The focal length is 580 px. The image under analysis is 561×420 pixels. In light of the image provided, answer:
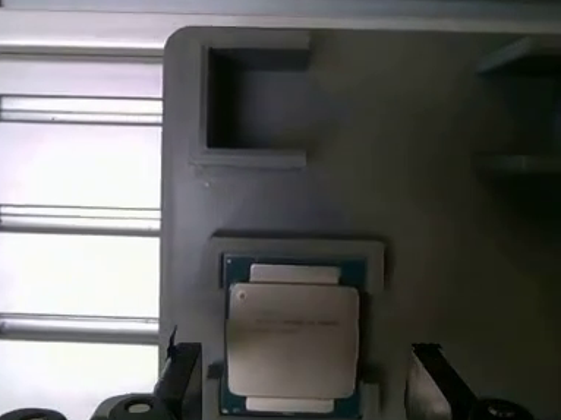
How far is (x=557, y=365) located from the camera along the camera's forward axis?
0.683ft

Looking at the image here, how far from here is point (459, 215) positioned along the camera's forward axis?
0.202 meters

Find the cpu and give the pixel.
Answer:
(293, 340)

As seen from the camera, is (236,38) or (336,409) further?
(336,409)

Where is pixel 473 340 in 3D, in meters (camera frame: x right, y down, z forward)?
(0.068, 0.045, 0.207)

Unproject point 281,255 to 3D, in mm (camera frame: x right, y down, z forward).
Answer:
(0, 15, 191)

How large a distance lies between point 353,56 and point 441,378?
112mm

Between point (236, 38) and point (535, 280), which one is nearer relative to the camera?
point (236, 38)

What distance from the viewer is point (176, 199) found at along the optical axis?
19.9cm

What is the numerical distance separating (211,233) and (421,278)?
7.4 centimetres

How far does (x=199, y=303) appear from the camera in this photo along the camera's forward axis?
201mm

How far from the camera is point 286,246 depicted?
19.1 centimetres

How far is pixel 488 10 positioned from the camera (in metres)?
0.204

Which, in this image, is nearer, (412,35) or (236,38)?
(236,38)

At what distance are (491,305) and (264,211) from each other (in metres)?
0.086

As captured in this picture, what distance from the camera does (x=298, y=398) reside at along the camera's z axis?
0.634 ft

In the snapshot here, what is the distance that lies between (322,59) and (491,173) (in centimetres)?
6.9

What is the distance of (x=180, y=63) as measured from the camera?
0.195 m
